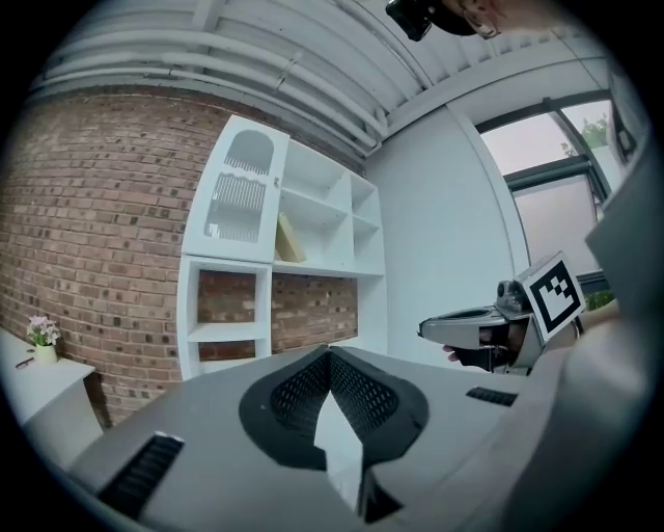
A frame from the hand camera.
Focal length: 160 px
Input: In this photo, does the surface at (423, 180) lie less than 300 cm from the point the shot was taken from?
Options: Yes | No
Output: Yes
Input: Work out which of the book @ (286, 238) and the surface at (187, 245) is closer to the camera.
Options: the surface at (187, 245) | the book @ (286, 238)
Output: the surface at (187, 245)
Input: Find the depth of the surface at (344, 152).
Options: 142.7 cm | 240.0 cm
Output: 142.7 cm
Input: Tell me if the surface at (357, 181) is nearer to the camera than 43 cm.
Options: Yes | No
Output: No
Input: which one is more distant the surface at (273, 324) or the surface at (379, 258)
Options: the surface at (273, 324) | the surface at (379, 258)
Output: the surface at (379, 258)
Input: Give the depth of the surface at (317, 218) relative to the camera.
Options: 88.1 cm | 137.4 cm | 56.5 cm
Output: 88.1 cm
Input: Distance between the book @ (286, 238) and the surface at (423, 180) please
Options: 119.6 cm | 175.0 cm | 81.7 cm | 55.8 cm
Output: 119.6 cm
